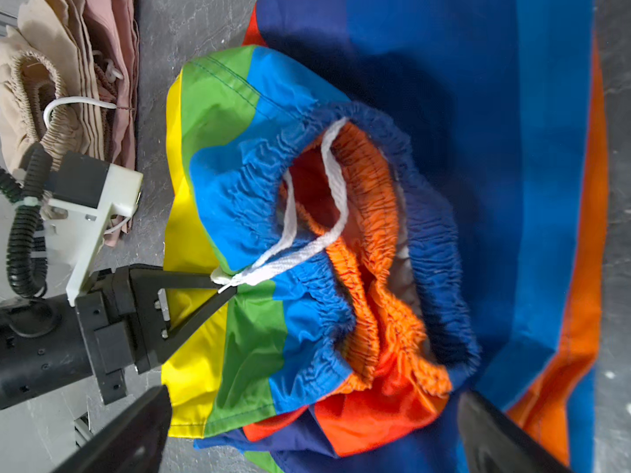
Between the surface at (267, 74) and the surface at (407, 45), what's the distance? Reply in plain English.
They're about 7.4cm apart.
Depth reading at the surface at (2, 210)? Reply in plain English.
Roughly 53.8cm.
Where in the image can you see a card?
This image doesn't seem to have a card in it.
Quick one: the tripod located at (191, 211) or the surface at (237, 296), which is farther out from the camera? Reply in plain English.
There isn't a tripod in this view.
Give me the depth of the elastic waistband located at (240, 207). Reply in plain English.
About 12.7cm from the camera.
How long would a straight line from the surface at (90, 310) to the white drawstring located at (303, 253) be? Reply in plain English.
~13.6cm
